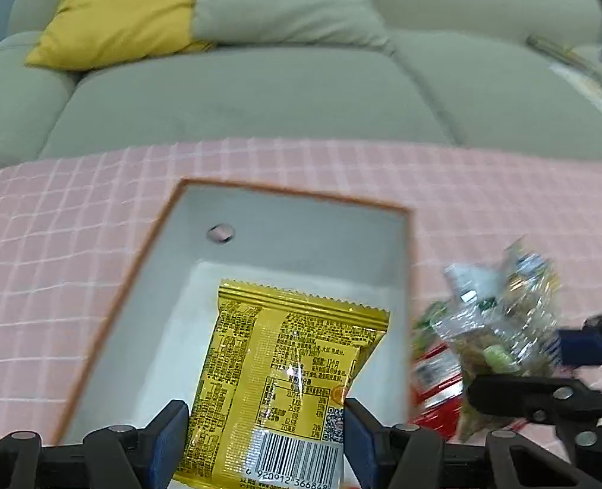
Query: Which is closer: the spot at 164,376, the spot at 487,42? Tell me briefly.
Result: Going with the spot at 164,376.
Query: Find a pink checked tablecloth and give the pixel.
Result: 27,239
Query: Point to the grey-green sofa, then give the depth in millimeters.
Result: 240,85, 760 millimeters
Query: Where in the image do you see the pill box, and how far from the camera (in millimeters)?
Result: I don't see any pill box in this image.
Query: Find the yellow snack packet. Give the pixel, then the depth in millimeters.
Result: 282,382, 142 millimeters
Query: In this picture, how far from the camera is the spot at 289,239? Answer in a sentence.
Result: I'd estimate 427 millimeters.
